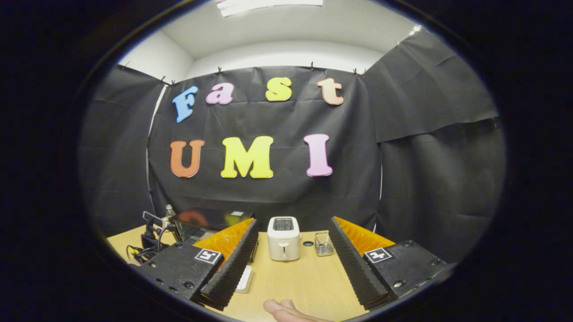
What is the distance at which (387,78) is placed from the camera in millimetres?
630

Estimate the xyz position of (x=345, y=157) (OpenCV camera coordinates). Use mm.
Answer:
(370, -52, 884)

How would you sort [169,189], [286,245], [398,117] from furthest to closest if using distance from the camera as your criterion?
[169,189], [398,117], [286,245]

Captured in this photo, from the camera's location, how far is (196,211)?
556mm

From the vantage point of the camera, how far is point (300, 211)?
856 millimetres

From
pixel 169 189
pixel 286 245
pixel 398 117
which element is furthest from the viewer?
pixel 169 189

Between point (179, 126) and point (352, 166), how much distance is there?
52.76 inches

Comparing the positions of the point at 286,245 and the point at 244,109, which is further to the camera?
the point at 244,109

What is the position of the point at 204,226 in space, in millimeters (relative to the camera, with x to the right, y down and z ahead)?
(-303, 257, 406)

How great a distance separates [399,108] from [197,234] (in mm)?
1363

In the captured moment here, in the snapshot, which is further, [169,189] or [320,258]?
[169,189]

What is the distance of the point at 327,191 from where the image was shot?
0.866m

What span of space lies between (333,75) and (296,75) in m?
0.326

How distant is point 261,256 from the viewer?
19.25 inches

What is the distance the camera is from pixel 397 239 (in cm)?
55.8

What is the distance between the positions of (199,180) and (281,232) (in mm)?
724

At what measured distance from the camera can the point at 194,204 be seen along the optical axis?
2.747 feet

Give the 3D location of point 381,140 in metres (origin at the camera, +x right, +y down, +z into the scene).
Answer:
(0.642, -0.186, 0.834)

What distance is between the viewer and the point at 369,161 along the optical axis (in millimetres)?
872

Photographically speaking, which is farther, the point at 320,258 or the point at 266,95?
the point at 266,95

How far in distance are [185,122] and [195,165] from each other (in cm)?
42.0

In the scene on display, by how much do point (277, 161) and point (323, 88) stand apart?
715 millimetres

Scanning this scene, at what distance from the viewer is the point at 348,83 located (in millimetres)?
938
